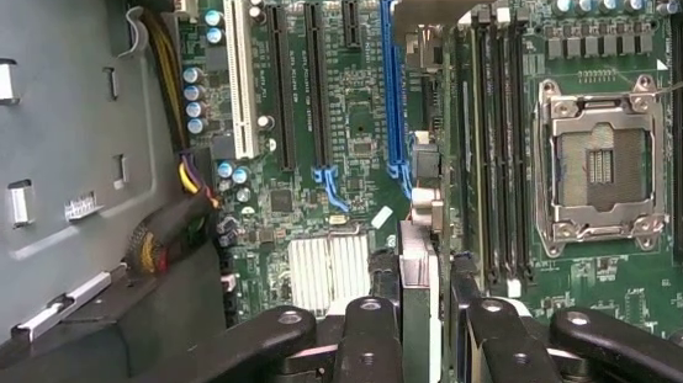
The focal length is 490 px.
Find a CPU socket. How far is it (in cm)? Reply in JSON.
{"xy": [598, 143], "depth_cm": 27.4}
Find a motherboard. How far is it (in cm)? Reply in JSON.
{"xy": [596, 184], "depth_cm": 27.6}
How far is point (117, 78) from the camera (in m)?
0.213
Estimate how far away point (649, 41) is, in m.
0.267
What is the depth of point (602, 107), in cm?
27.2
